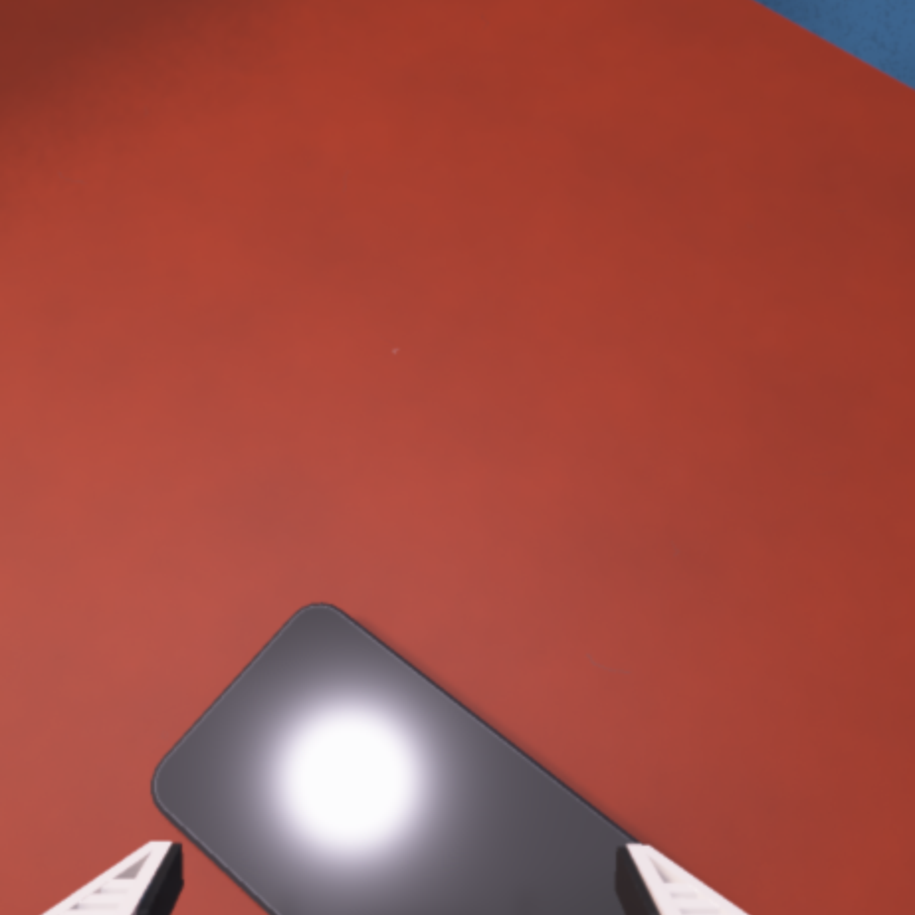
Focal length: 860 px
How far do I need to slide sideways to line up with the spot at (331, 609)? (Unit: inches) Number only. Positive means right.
-0.8
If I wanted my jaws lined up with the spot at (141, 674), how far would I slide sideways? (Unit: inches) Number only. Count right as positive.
-3.0
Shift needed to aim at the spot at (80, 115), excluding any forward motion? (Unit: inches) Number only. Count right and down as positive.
[-5.3, -7.8]
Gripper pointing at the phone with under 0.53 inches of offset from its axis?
no
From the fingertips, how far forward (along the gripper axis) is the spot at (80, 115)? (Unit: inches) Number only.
9.4
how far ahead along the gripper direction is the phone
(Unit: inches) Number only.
2.8
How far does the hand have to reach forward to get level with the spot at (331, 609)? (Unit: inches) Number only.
4.2
